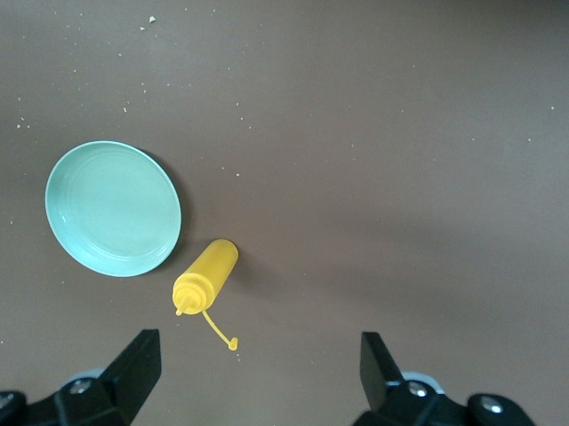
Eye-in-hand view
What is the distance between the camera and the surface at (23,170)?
19.9 inches
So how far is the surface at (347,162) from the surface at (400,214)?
4.1 inches
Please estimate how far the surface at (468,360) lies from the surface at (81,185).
25.2 inches
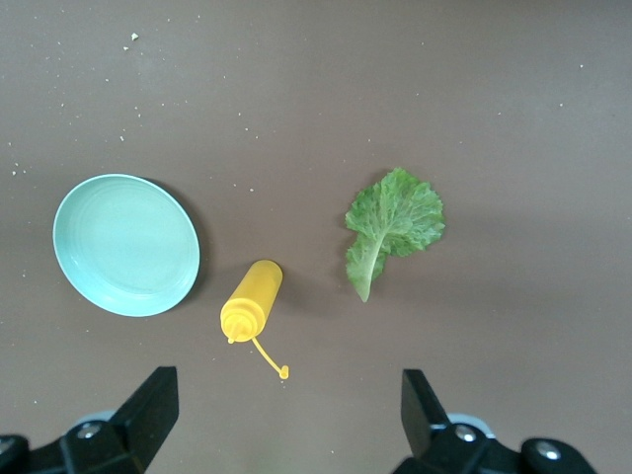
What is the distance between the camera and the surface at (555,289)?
20.3 inches
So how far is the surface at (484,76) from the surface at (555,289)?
11.7 inches
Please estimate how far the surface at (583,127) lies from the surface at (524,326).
10.6 inches
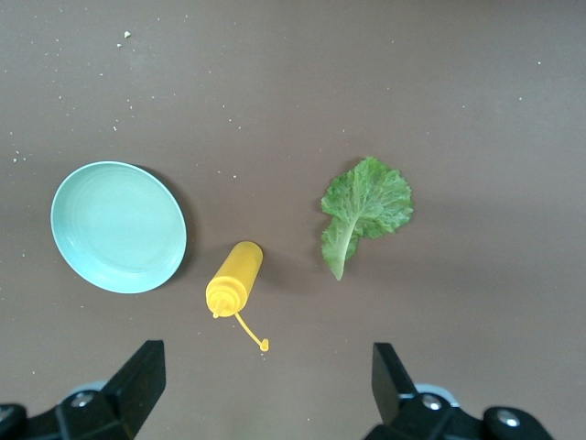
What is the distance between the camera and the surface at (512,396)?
22.6 inches
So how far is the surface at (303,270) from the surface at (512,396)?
16.0 inches
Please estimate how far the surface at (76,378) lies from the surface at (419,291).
23.6 inches
